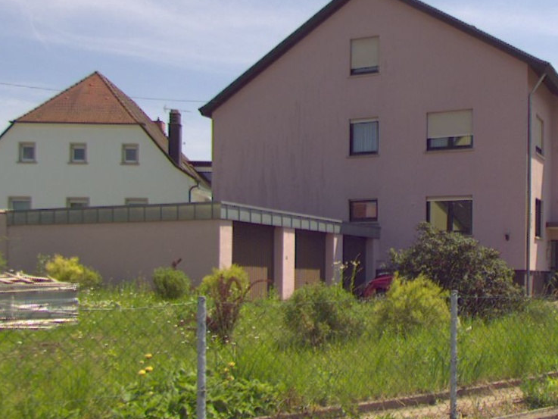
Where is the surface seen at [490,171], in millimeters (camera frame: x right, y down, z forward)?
(7112, -1235, 24718)

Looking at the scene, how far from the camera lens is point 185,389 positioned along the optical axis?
6.24 m

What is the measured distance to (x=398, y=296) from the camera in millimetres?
10330

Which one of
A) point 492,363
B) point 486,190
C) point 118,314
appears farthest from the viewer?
point 486,190

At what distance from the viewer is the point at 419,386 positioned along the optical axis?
7442mm

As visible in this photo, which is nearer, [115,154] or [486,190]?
[486,190]

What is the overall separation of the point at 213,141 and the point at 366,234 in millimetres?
8287

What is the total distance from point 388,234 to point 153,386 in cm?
2054

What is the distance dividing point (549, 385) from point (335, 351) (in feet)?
7.78

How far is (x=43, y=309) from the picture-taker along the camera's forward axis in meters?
10.6

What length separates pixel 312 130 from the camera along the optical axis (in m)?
28.4

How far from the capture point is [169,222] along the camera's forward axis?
19242 mm

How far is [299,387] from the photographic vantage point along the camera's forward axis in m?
6.67

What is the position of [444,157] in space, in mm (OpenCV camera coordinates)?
(5711, -1719, 25612)

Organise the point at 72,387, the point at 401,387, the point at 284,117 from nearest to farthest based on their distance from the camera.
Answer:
the point at 72,387, the point at 401,387, the point at 284,117

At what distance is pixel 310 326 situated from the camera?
9.07m

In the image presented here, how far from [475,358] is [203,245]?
11.4m

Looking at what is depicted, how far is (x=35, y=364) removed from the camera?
23.2 feet

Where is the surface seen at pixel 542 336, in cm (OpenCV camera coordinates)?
(346, 160, 950)

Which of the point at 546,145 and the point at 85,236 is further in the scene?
the point at 546,145

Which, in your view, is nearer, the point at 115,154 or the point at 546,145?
the point at 546,145

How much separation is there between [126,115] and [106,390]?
4254cm

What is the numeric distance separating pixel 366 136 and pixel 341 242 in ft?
17.4
